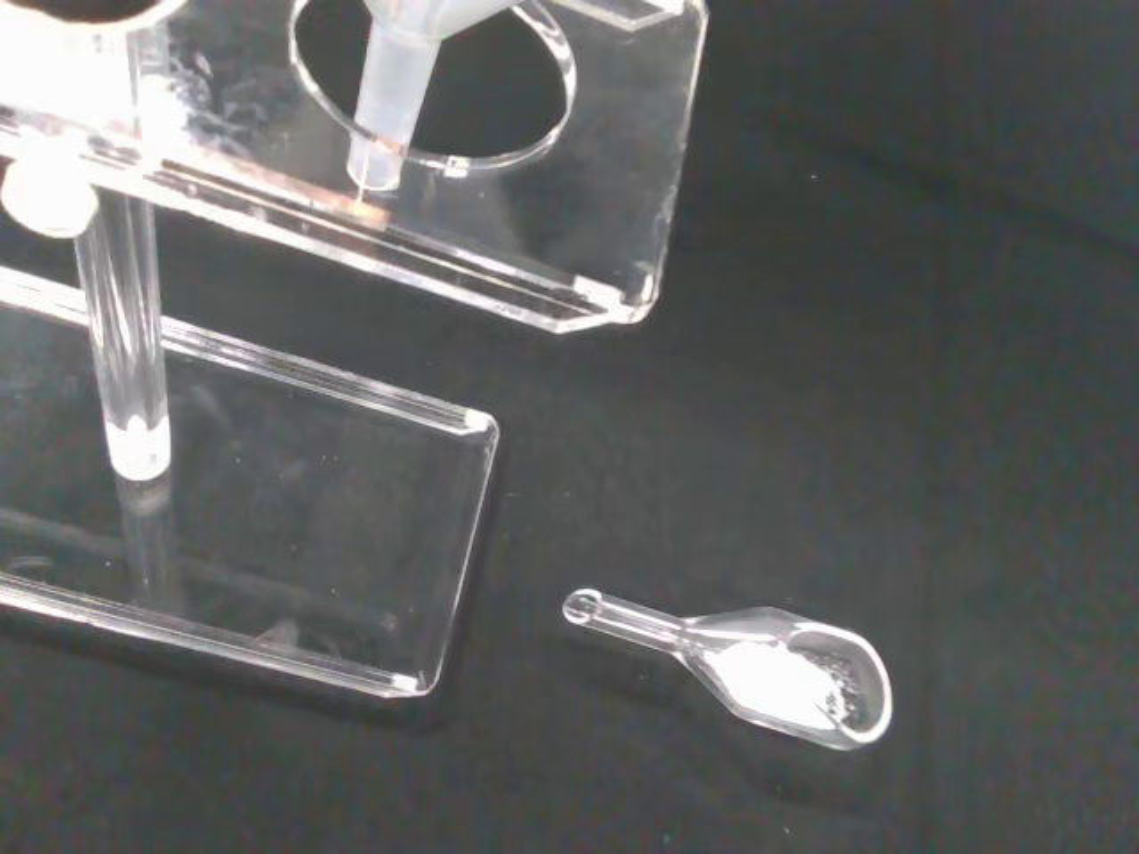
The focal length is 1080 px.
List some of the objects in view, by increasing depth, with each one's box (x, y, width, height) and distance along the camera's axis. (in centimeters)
clear acrylic rack: [0, 0, 707, 699], 32.0 cm
glass weighing scoop: [562, 589, 330, 162], 34.2 cm

